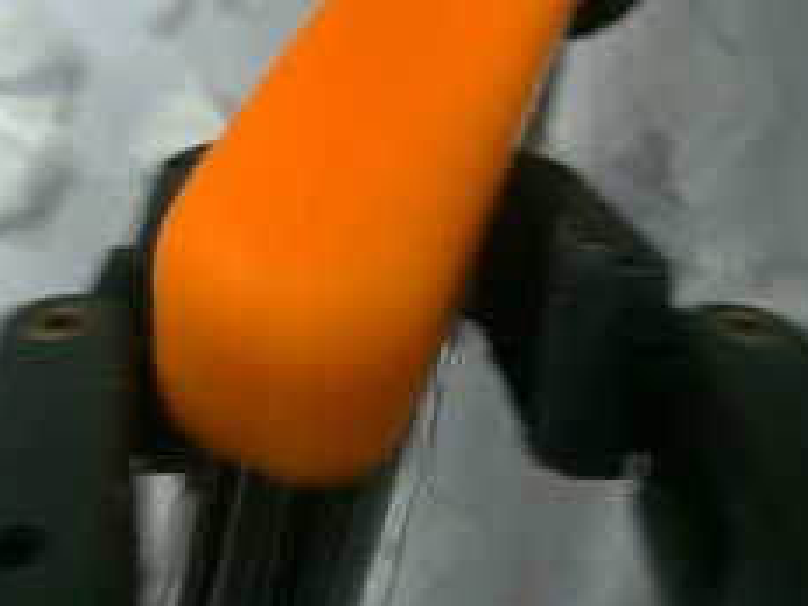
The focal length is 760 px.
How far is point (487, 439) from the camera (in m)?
0.180
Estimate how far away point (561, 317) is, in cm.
7.6
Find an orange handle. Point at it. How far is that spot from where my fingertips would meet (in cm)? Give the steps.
Where the fingertips would meet: pixel (345, 247), depth ≈ 10.8 cm
Orange handle: pixel (323, 225), depth ≈ 6.7 cm
Forward = object depth - fingertip depth = 6.7 - 10.8 = -4.1 cm
Right of the fingertips ≈ -0.4 cm
Down from the fingertips ≈ 0.0 cm
Total distance = √(forward² + right² + down²) = √((-4.1)² + (-0.4)² + 0.0²) = 4.1 cm
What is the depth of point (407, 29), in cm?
8.1
